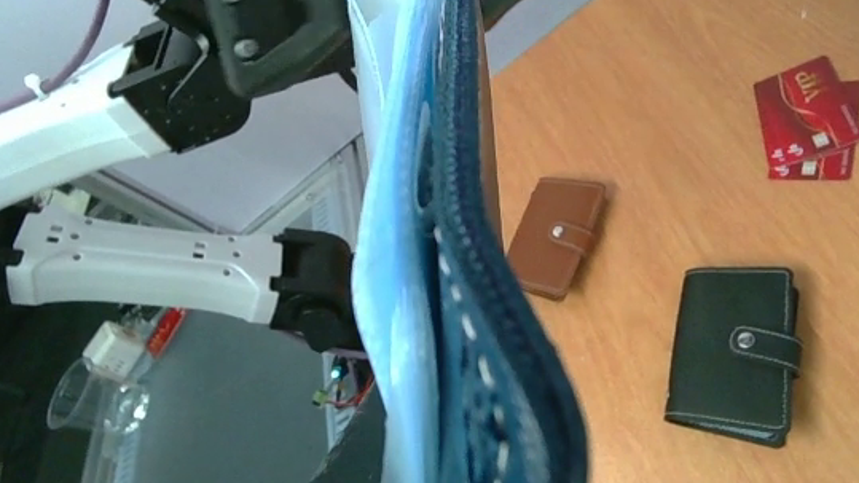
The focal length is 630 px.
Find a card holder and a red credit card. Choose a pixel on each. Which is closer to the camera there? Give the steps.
Card holder: pixel (735, 365), depth ≈ 39.3 cm
Red credit card: pixel (808, 118), depth ≈ 46.7 cm
Comparison: 39.3 < 46.7
Closer to the camera: card holder
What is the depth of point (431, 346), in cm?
6.5
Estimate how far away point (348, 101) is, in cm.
81.8
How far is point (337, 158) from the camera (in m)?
0.861
